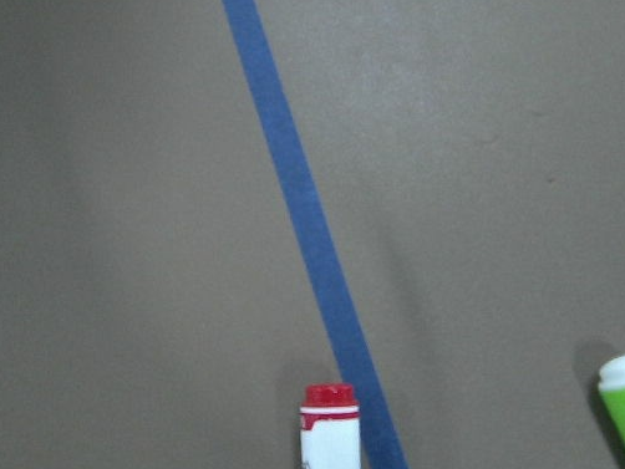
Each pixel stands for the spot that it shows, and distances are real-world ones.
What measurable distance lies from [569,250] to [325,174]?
7.9cm

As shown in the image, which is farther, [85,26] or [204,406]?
[85,26]

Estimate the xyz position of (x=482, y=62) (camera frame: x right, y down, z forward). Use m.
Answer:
(0.056, -0.057, 0.195)

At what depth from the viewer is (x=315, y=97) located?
193 millimetres

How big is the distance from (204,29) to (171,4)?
0.050 ft

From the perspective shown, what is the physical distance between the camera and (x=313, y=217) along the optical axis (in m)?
0.183

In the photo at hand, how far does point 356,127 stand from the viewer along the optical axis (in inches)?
7.49

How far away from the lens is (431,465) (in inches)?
6.53

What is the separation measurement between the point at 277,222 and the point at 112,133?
62 millimetres

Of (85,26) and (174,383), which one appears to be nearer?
(174,383)

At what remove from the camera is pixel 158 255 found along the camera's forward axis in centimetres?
17.8

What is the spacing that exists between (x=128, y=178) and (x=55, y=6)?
0.230 ft

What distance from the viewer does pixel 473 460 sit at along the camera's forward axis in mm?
166

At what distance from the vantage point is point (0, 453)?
167 mm

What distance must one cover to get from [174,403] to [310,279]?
0.055 metres

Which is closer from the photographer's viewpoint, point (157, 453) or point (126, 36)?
point (157, 453)

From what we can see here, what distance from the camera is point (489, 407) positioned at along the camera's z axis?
6.67 inches

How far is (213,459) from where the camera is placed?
165 millimetres

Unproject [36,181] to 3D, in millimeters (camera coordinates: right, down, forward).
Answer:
(-90, -17, 186)

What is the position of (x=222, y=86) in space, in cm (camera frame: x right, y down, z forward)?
(-3.0, -4.9, 19.3)

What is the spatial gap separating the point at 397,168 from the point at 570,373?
0.265 ft
